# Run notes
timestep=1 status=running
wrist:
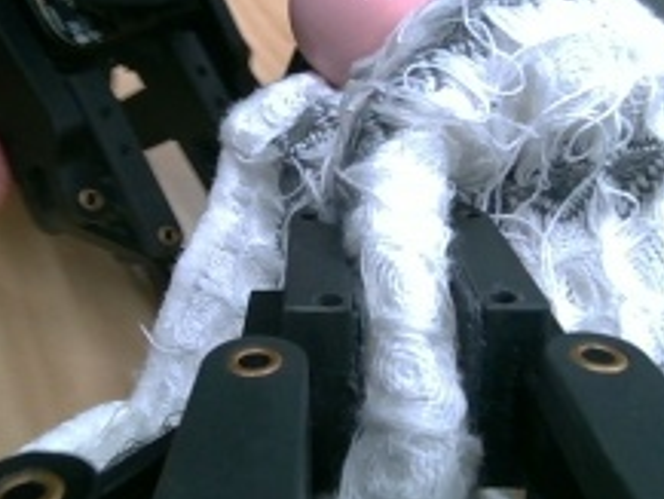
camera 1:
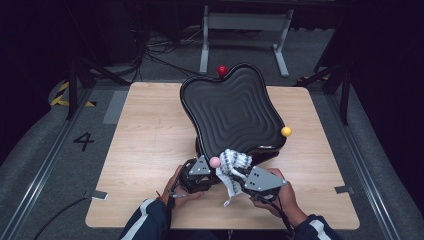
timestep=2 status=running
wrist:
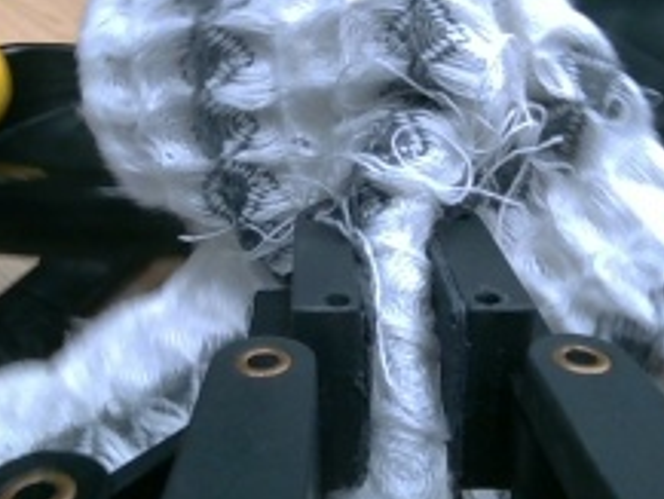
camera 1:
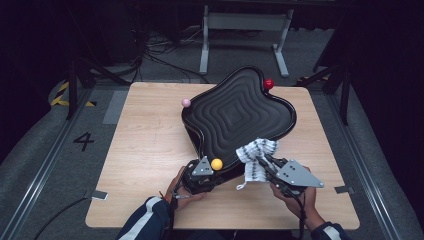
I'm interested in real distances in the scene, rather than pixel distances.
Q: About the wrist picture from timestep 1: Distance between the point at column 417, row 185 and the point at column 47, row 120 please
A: Around 10.1 cm
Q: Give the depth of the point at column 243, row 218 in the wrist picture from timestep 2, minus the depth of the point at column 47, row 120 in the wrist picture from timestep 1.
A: -5.4 cm
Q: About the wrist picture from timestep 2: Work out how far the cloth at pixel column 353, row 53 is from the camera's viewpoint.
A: Around 9.2 cm
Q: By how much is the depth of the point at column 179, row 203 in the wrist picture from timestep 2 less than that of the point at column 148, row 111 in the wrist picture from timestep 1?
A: 9.8 cm
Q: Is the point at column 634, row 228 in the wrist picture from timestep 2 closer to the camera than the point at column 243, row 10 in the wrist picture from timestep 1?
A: Yes
